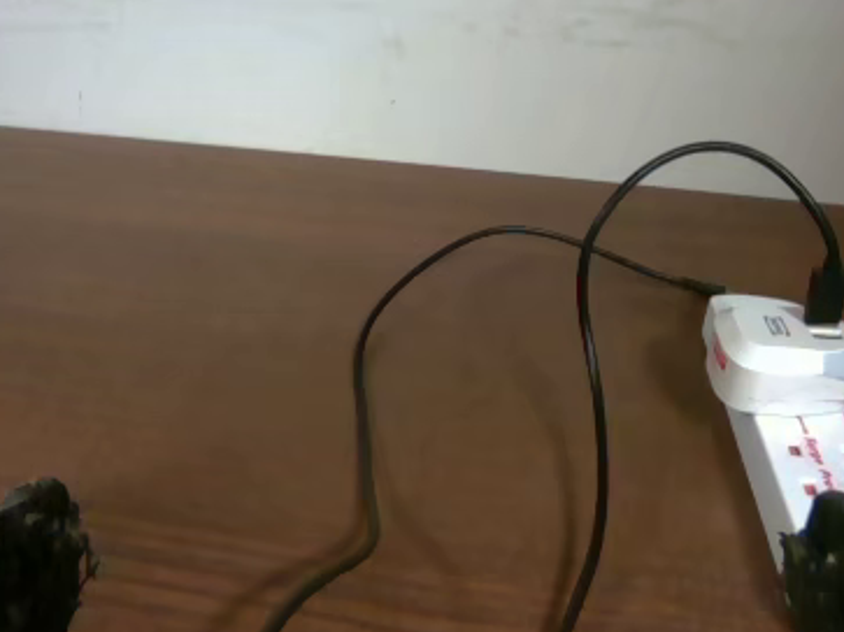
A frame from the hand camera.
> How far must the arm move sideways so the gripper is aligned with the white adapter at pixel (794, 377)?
15.4 cm to the right
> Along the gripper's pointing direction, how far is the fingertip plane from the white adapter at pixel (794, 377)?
20.9 cm
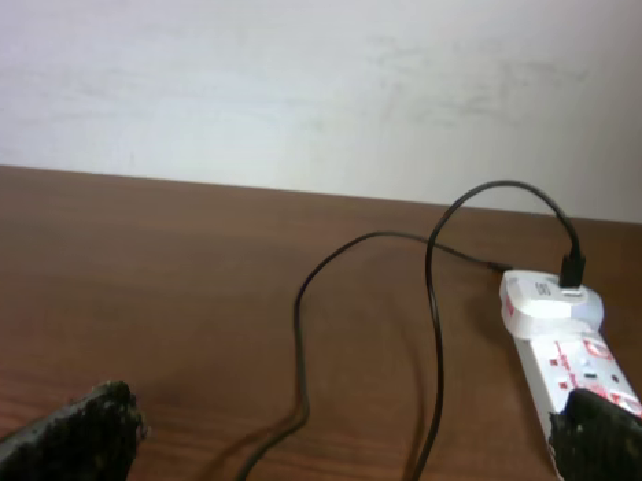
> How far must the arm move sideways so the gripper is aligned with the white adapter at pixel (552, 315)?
15.0 cm to the right
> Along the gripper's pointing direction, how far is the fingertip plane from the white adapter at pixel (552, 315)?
21.1 cm
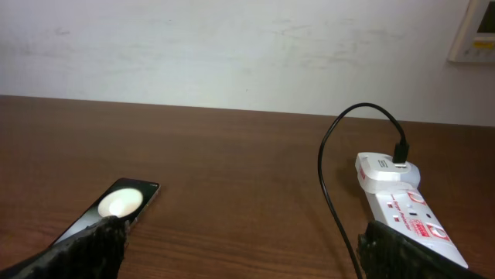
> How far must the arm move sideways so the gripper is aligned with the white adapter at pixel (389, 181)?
18.5 cm to the right
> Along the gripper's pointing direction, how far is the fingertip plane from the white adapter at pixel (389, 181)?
20.0 cm
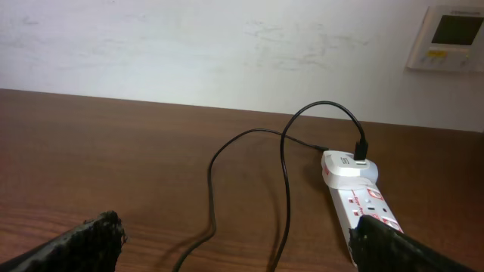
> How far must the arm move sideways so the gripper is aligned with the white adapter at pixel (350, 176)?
15.0 cm to the right
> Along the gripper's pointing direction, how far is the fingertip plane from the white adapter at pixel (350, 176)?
21.1 cm
